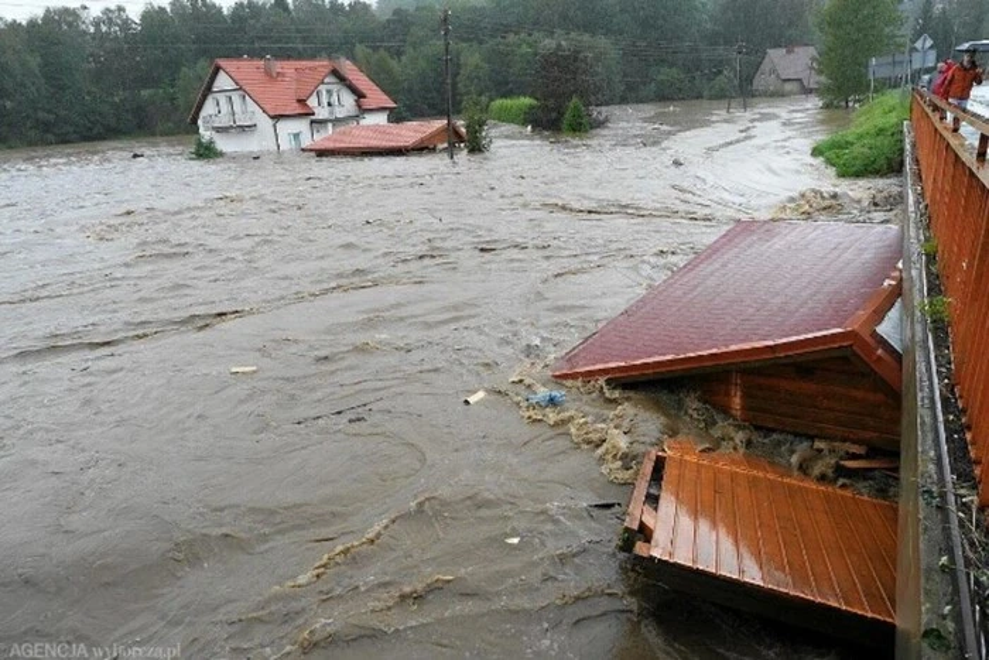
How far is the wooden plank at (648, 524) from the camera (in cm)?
414.3
